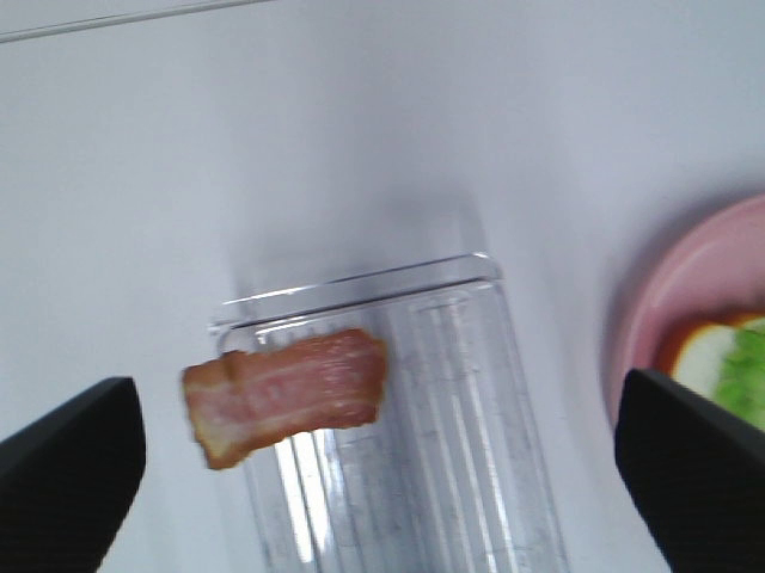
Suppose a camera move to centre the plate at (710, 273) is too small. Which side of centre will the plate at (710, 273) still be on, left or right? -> right
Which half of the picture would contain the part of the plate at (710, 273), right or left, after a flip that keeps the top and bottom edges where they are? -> left
